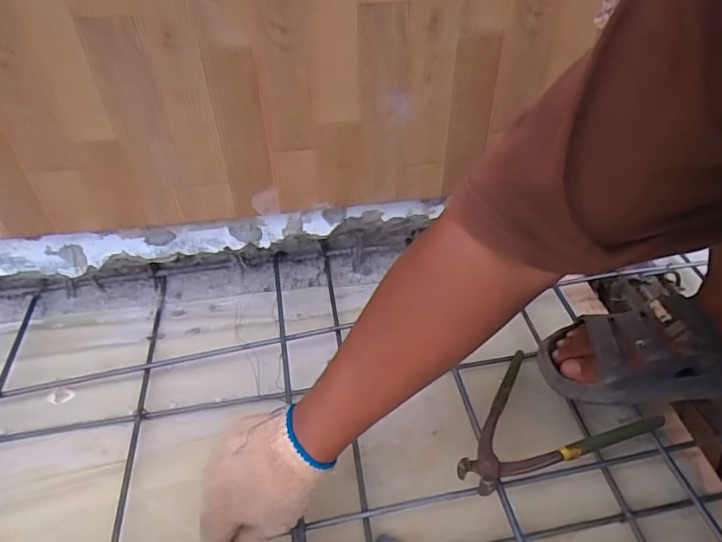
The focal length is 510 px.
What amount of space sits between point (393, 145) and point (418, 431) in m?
0.330

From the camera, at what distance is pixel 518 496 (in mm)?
527

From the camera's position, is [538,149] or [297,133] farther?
[297,133]

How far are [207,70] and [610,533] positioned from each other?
59.7 centimetres

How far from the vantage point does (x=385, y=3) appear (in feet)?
1.601

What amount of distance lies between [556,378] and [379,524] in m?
0.241

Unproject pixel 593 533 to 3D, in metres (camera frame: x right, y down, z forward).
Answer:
(0.227, 0.257, 0.489)

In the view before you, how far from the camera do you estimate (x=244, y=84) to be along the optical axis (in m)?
0.519

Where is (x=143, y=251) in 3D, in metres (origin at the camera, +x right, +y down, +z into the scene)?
(-0.269, -0.023, 0.646)

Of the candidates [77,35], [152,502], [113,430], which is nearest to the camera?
[77,35]

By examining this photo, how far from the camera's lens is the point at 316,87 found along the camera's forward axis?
534 millimetres

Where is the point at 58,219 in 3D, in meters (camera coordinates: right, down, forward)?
(-0.339, -0.057, 0.587)

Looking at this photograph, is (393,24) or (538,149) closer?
(538,149)

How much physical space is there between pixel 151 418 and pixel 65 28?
40.9cm

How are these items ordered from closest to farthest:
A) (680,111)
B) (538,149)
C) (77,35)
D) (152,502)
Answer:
(680,111) < (538,149) < (77,35) < (152,502)

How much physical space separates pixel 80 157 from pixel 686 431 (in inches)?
28.36

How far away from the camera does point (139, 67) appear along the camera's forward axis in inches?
19.75

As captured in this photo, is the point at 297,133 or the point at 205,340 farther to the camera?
the point at 205,340

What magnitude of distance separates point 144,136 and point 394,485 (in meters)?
0.448

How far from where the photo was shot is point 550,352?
1.874 feet

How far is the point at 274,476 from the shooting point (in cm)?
40.4

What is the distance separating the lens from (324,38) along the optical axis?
0.505 m

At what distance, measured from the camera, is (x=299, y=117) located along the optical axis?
553 mm
